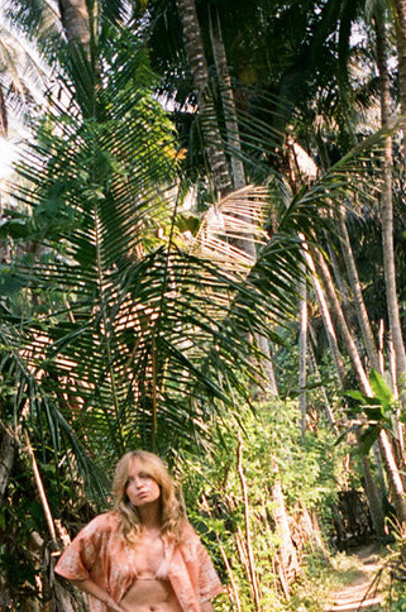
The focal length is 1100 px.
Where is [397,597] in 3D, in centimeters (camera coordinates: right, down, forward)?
(128, 190, 699)

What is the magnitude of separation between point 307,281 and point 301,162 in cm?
1255

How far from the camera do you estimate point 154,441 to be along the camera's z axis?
7.76 metres

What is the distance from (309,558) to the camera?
45.4 ft

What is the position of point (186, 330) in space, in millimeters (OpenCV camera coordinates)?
(-117, 184, 7976)

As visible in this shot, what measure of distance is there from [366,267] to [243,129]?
1527 cm

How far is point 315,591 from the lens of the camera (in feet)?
40.0

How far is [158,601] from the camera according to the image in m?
5.20

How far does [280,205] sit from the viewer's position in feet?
37.3

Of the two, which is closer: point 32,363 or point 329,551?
point 32,363

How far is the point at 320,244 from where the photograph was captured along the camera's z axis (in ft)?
27.1

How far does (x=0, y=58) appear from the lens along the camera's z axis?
30067 millimetres

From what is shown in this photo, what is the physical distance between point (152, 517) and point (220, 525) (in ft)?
17.0

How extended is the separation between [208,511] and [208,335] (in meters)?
3.63

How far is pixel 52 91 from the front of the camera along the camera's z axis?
802 centimetres

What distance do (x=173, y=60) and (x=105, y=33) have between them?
9943 millimetres

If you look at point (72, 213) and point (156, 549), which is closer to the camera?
point (156, 549)

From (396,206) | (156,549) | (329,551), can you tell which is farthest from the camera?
(396,206)

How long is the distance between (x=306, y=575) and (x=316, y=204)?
643cm

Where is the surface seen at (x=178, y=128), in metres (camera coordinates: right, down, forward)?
(-0.40, -2.93, 19.08)

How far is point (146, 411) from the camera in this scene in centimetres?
782

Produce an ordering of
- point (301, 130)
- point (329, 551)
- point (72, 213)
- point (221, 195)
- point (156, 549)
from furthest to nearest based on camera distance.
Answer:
point (301, 130)
point (329, 551)
point (221, 195)
point (72, 213)
point (156, 549)
